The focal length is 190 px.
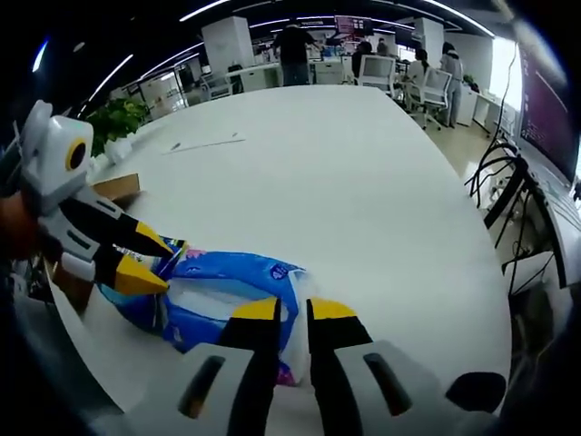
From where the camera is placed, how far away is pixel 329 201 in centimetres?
24.6

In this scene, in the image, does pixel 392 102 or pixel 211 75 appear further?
pixel 211 75

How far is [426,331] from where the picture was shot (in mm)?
120

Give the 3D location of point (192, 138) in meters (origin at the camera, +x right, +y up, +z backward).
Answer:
(-0.300, 0.233, -0.497)

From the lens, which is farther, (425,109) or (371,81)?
(425,109)

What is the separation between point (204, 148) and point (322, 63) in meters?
2.735

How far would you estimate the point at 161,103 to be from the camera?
13.827ft

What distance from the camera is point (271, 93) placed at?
73.9 centimetres

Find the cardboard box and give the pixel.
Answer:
[116, 189]

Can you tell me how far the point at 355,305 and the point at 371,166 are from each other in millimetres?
220

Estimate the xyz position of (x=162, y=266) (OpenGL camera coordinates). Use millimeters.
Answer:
(-135, -54, -162)

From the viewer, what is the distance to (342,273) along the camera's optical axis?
7.03 inches

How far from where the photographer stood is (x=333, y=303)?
3.84 inches

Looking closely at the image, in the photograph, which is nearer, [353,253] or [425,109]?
[353,253]

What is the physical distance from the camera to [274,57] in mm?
3885

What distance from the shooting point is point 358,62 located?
161.4 cm

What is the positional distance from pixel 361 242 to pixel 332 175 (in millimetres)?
122

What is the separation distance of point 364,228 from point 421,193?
0.121 meters
